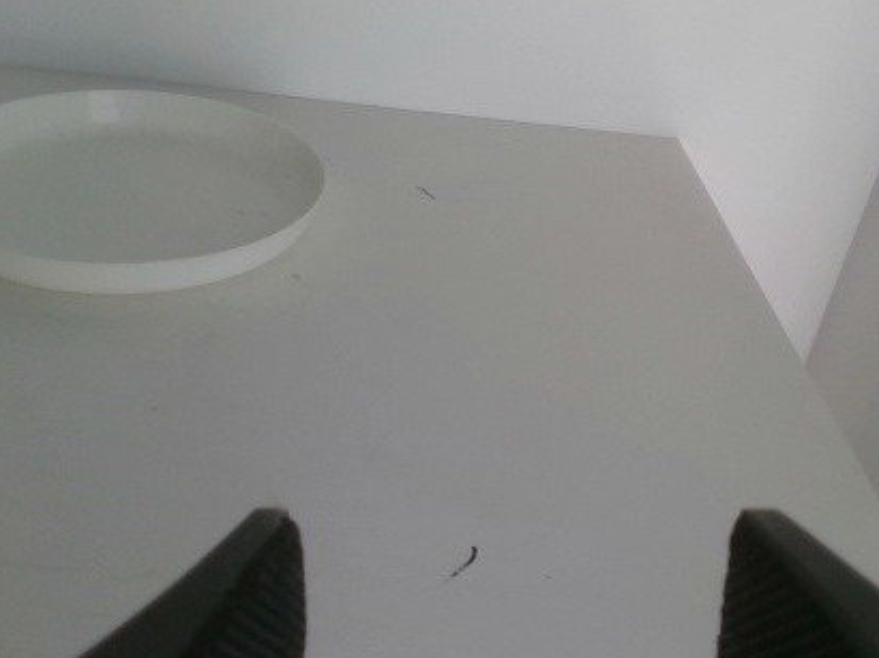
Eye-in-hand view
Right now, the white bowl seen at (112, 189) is 0.421 m from the gripper tips.
